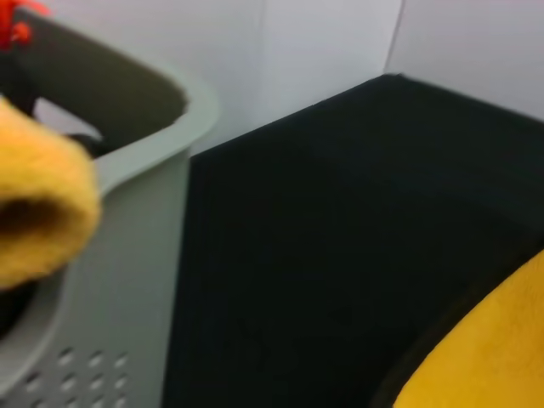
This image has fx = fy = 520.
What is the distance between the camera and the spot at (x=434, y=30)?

26.3 in

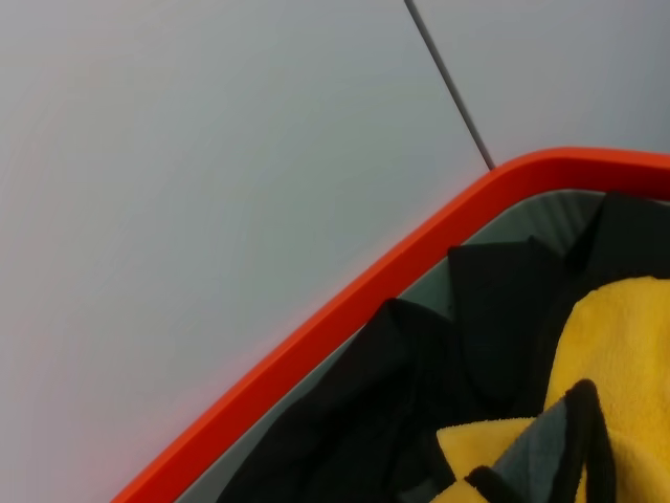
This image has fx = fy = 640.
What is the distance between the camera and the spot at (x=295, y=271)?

14.4 in

